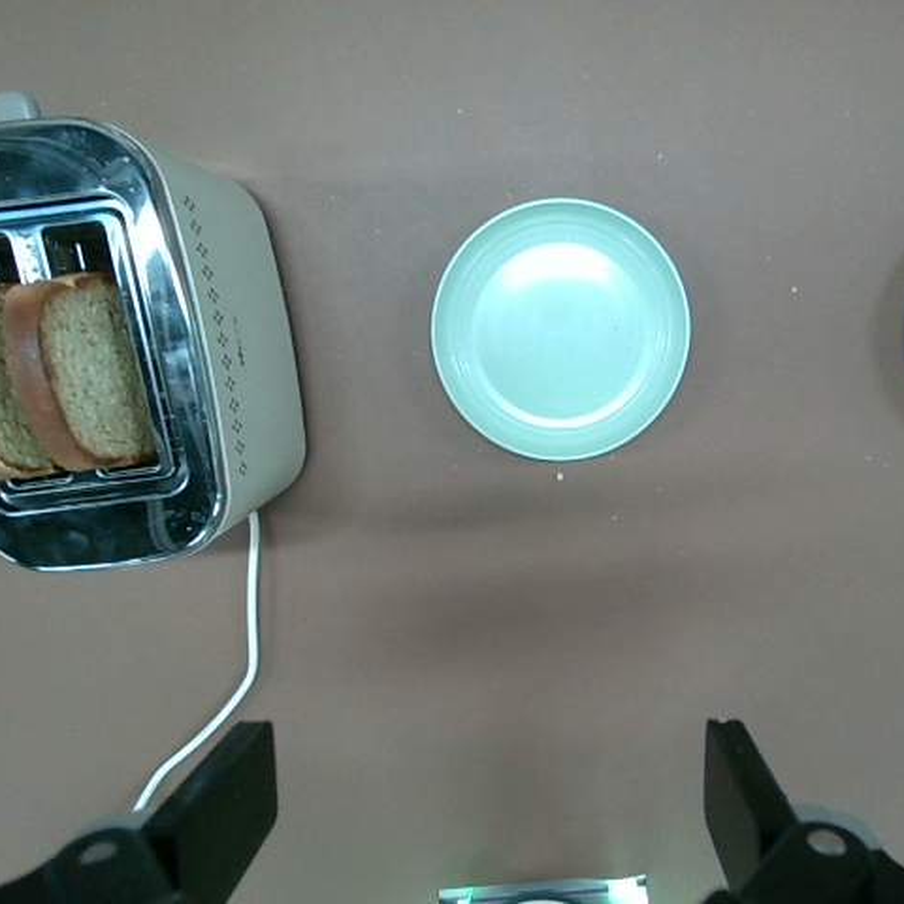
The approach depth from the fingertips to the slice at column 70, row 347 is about 22.0 cm.
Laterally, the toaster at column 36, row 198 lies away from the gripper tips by 25.7 cm left.
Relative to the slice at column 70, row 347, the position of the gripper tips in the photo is lower.
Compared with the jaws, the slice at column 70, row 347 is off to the left.
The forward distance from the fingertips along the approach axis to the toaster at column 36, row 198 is 23.6 cm.
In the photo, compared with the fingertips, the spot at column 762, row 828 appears lower.
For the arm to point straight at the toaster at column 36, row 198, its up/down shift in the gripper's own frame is 18.1 cm up.
